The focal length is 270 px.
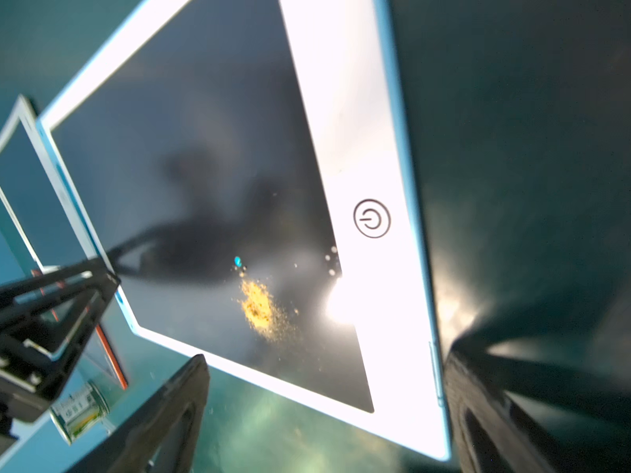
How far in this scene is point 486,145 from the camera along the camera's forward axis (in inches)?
2.59

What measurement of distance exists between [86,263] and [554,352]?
28.5cm

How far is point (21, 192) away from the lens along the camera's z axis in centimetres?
31.5

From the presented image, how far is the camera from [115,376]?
0.391 meters

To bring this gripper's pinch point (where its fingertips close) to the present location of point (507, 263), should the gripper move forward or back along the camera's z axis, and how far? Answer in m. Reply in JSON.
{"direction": "back", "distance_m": 0.024}

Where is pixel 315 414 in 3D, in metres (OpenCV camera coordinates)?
(0.000, 0.092, 0.152)

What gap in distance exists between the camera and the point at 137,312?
0.809 ft

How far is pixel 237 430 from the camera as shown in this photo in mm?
224

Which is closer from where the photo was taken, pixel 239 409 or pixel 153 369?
pixel 239 409

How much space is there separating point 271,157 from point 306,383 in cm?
11.1

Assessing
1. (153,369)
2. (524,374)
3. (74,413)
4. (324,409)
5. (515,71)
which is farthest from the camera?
(74,413)

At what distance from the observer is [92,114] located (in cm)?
16.3

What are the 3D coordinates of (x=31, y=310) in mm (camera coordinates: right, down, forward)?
(-187, 45, 180)

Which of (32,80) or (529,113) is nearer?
(529,113)

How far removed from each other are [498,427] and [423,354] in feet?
0.099

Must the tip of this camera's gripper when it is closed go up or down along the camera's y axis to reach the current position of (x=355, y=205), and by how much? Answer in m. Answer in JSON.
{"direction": "up", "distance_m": 0.057}

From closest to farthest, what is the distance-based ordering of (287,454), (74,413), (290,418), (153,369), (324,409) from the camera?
(324,409) → (290,418) → (287,454) → (153,369) → (74,413)

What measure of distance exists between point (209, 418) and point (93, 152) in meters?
0.224

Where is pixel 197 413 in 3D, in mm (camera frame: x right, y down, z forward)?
(-41, 58, 97)

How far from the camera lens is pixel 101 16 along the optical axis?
12.6 centimetres

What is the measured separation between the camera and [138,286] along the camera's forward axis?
22.1cm

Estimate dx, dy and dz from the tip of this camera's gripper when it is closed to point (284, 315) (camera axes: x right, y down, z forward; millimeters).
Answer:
(-18, -11, 36)

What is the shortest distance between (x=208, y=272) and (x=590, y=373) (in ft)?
0.530

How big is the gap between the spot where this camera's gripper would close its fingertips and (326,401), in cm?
5.5

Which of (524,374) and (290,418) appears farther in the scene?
(290,418)

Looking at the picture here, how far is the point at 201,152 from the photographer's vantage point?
0.123m

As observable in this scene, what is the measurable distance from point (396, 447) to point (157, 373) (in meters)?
0.257
